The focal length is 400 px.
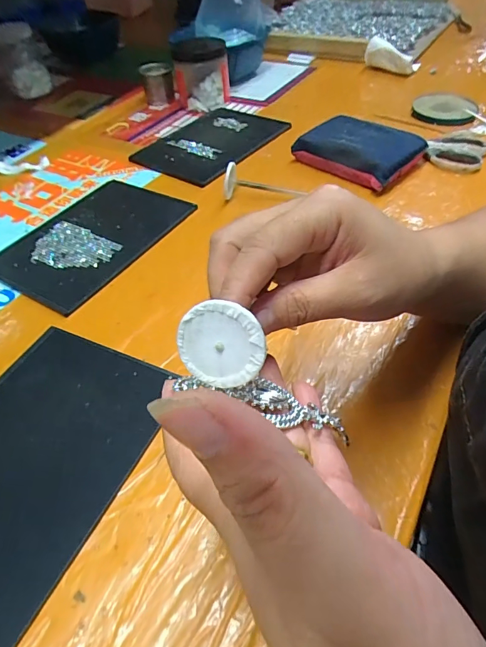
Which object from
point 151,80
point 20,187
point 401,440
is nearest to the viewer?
point 401,440

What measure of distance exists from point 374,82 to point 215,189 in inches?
17.90

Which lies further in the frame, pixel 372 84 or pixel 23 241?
pixel 372 84

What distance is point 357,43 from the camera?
83.0 cm

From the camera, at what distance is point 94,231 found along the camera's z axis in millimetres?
452

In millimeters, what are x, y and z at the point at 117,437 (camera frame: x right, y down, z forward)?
(-88, 79, 283)

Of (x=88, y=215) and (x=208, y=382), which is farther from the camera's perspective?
(x=88, y=215)

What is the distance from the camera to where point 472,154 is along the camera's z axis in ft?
1.68

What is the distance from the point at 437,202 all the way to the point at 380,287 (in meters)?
0.35

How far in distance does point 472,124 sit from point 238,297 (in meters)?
0.60

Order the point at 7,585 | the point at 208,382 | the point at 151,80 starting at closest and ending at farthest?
the point at 208,382 < the point at 7,585 < the point at 151,80

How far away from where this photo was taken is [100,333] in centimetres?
35.0

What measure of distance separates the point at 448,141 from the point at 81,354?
0.53 m

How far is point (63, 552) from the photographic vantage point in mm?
238

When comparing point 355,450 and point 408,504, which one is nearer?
point 408,504

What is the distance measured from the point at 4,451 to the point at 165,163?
1.358 feet

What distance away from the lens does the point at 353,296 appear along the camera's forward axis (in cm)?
17.8

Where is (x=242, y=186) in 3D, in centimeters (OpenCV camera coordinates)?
(-0.1, -16.1, 47.2)

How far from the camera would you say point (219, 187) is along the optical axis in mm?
486

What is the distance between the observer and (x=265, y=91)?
0.73 metres

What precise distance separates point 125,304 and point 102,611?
0.23m

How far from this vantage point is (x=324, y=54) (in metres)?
0.82

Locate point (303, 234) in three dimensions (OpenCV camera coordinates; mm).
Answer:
(25, -37, 169)
